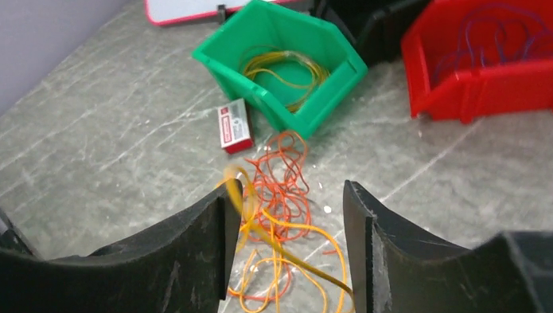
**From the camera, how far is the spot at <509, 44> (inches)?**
14.6 in

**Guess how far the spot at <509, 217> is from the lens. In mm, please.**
296 mm

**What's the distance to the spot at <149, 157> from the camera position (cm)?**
48.2 cm

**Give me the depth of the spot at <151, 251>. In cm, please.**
7.5 cm

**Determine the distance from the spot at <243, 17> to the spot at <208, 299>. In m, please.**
0.417 m

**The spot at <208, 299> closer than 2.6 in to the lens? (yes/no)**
no

